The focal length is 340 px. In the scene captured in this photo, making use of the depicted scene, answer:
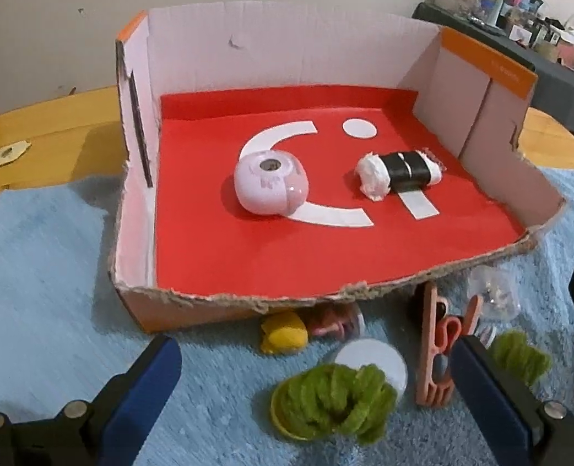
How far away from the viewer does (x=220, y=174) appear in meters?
0.23

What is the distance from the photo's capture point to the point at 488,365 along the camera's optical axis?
7.7 cm

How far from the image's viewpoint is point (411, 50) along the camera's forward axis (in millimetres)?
278

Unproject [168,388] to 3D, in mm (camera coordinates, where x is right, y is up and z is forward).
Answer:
(-39, -49, 96)

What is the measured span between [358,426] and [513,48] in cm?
113.9

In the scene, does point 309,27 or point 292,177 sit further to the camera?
point 309,27

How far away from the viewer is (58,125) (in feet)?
0.97

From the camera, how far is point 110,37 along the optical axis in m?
0.97

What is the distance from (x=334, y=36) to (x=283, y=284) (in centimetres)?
22.3

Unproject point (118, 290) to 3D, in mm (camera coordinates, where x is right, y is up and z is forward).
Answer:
(-67, -22, 120)

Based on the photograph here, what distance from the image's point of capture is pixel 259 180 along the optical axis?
0.645ft

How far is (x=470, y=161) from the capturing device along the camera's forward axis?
27.0 centimetres

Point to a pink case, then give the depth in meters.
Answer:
(270, 184), 0.194 meters

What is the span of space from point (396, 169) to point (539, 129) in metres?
0.39

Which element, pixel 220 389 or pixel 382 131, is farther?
pixel 382 131

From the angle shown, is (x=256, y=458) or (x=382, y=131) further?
(x=382, y=131)

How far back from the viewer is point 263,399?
0.455 ft

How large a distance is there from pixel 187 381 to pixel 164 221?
0.10 m
